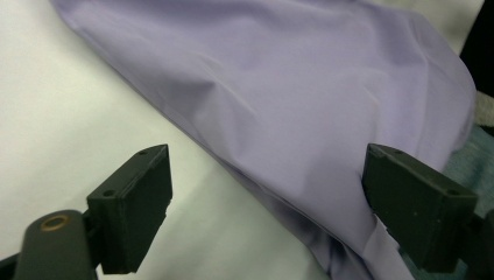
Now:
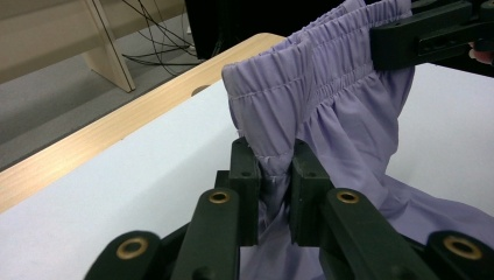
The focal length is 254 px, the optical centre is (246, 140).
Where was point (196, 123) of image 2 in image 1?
out of view
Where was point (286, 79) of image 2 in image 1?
moved
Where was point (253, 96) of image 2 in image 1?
moved
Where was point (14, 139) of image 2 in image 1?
out of view
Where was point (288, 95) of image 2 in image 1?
moved
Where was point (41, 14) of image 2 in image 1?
out of view
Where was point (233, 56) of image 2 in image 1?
out of view
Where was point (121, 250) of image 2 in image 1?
on the gripper
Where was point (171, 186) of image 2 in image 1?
out of view
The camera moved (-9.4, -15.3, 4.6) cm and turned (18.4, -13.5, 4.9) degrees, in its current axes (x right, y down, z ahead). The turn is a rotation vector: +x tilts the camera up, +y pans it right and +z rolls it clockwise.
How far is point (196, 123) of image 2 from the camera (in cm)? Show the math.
Match in image 1: out of view, so can't triangulate
Estimated depth ≈ 33.1 cm
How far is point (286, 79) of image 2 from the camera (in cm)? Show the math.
Match in image 1: it moved, so can't triangulate
Estimated depth ≈ 8.4 cm
